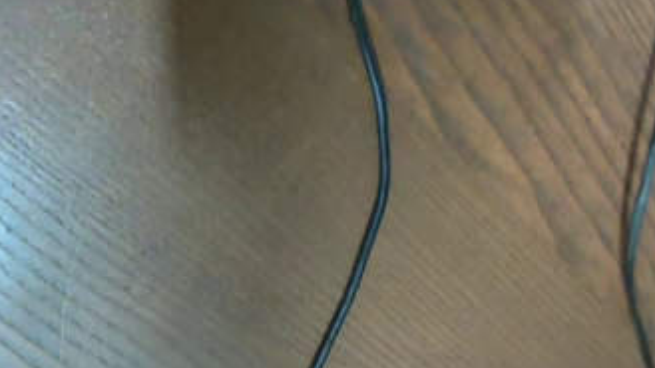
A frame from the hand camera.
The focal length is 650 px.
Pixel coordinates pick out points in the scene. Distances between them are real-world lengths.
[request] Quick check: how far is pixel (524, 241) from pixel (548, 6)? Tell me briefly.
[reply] Just about 0.106 meters.
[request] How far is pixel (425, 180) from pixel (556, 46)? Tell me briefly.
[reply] Approximately 0.084 meters.
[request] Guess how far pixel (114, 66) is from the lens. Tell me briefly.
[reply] 0.228 meters.
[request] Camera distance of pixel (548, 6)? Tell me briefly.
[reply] Roughly 0.277 meters from the viewpoint.
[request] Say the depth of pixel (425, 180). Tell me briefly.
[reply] Close to 0.274 meters.
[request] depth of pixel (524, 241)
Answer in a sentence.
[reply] That's 0.298 meters.
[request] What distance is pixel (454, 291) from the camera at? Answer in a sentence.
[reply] Pixel (454, 291) sits about 0.290 meters away.
